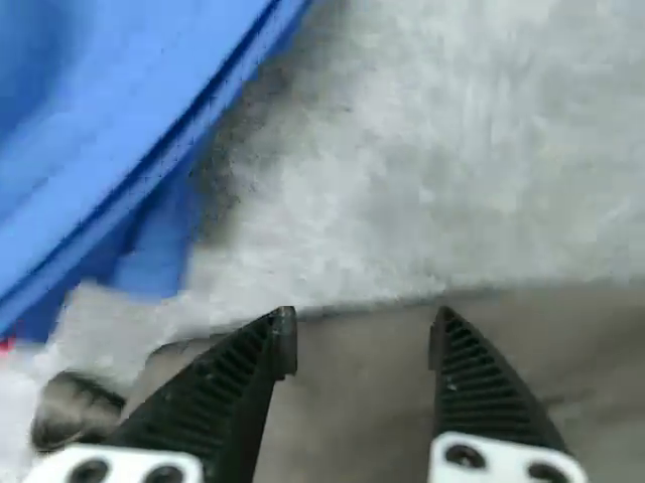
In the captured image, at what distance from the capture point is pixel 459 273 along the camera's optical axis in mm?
152

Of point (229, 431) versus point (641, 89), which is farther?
point (641, 89)

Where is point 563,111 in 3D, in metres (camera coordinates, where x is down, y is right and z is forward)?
(-0.036, 0.071, 0.129)

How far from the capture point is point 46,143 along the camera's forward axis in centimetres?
13.4

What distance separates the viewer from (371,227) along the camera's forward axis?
146mm

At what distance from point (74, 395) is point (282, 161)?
126mm

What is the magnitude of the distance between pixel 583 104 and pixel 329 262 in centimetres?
8.6

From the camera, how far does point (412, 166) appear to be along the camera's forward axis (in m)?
0.14

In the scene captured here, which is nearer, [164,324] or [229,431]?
[229,431]

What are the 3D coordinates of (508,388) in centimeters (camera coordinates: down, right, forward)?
(3.0, 3.9, 9.1)

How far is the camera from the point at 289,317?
12.4cm

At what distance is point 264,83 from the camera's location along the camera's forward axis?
5.00 inches

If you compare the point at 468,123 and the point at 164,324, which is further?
the point at 164,324

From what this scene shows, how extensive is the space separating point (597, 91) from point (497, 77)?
2.8 cm

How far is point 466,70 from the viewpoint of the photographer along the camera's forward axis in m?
0.12

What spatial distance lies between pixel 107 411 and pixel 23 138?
106 millimetres

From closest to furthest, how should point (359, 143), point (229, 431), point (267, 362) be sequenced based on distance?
point (229, 431) → point (267, 362) → point (359, 143)

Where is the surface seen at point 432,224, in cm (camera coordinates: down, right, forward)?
(-0.4, 3.8, 14.5)

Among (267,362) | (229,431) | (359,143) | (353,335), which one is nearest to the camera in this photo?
(229,431)

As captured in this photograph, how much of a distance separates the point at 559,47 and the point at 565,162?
3.2cm

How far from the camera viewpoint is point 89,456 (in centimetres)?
7.3

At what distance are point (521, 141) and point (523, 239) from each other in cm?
3.2

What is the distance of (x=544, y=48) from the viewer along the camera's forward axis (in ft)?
0.40
